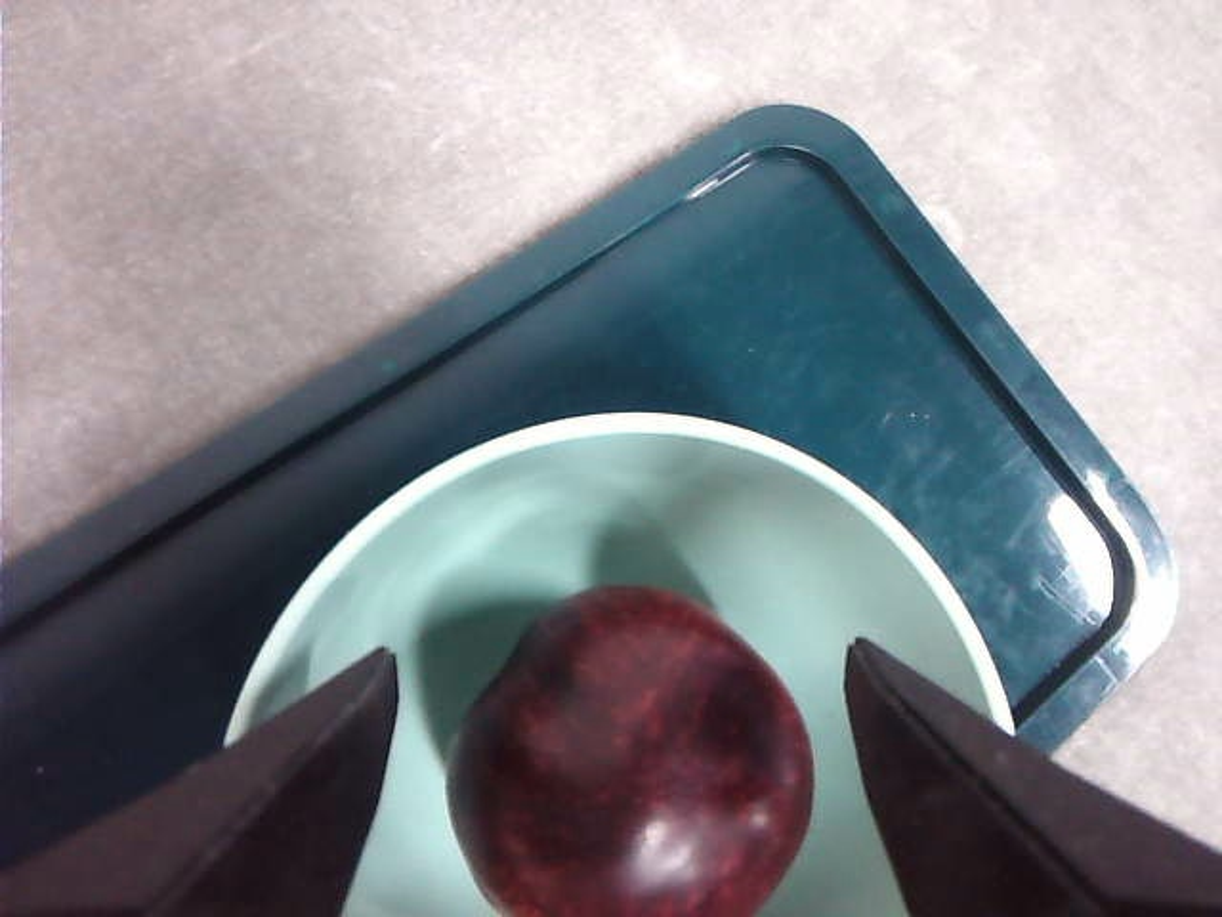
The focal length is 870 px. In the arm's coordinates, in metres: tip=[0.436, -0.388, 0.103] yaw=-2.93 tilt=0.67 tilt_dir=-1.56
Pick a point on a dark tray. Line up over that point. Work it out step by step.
Dark tray: pixel (860, 344)
Spot straight below the gripper: (623, 671)
Gap right in the image ≈ 0.067 m
Gap up in the image ≈ 0.082 m
Image right, in the arm's axes = (cos(yaw), sin(yaw)) = (cos(-2.93), sin(-2.93)) = (-0.978, -0.210)
Image up, in the arm's axes = (-sin(yaw), cos(yaw)) = (0.210, -0.978)
Move = gap right × image right + gap up × image up = 0.067 × (-0.978, -0.210) + 0.082 × (0.210, -0.978) = (-0.048, -0.094) m
New position = tip + move = (0.436, -0.388) + (-0.048, -0.094) = (0.388, -0.482) m
Length of the move = √((-0.048)² + (-0.094)²) = 0.106 m
Lined up before the move (within 0.02 m)? 0.106 ≥ 0.02, so no
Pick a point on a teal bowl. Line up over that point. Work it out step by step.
Teal bowl: pixel (812, 554)
Spot straight below the gripper: (623, 671)
Gap right in the image ≈ 0.038 m
Gap up in the image ≈ 0.023 m
Image right, in the arm's axes = (cos(yaw), sin(yaw)) = (cos(-2.93), sin(-2.93)) = (-0.978, -0.210)
Image up, in the arm's axes = (-sin(yaw), cos(yaw)) = (0.210, -0.978)
Move = gap right × image right + gap up × image up = 0.038 × (-0.978, -0.210) + 0.023 × (0.210, -0.978) = (-0.032, -0.030) m
New position = tip + move = (0.436, -0.388) + (-0.032, -0.030) = (0.404, -0.418) m
Length of the move = √((-0.032)² + (-0.030)²) = 0.044 m
Lined up before the move (within 0.02 m)? 0.044 ≥ 0.02, so no
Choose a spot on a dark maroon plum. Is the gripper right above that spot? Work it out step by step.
Dark maroon plum: pixel (631, 755)
Spot straight below the gripper: (623, 671)
Gap right in the image ≈ 0.000 m
Gap up in the image ≈ -0.012 m
Image right, in the arm's axes = (cos(yaw), sin(yaw)) = (cos(-2.93), sin(-2.93)) = (-0.978, -0.210)
Image up, in the arm's axes = (-sin(yaw), cos(yaw)) = (0.210, -0.978)
Move = gap right × image right + gap up × image up = 0.000 × (-0.978, -0.210) + (-0.012) × (0.210, -0.978) = (-0.003, 0.012) m
New position = tip + move = (0.436, -0.388) + (-0.003, 0.012) = (0.433, -0.376) m
Length of the move = √((-0.003)² + 0.012²) = 0.012 m
Lined up (within 0.02 m)? 0.012 < 0.02, so yes
